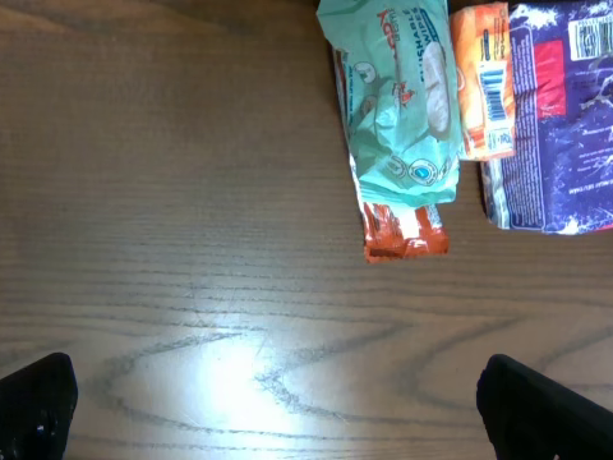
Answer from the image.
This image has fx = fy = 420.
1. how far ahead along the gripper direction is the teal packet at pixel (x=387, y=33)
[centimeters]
12.7
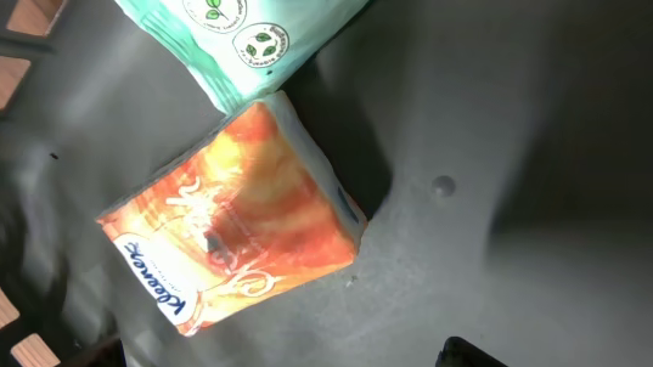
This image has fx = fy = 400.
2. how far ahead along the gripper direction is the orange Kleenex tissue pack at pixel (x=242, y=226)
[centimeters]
2.8
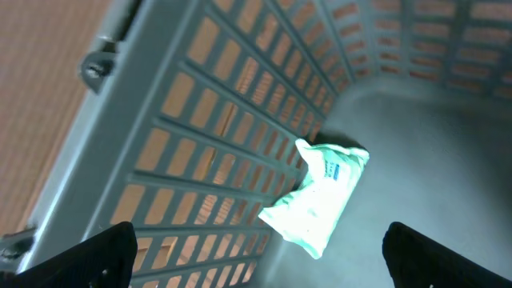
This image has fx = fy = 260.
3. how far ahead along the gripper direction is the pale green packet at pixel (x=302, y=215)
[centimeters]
13.9
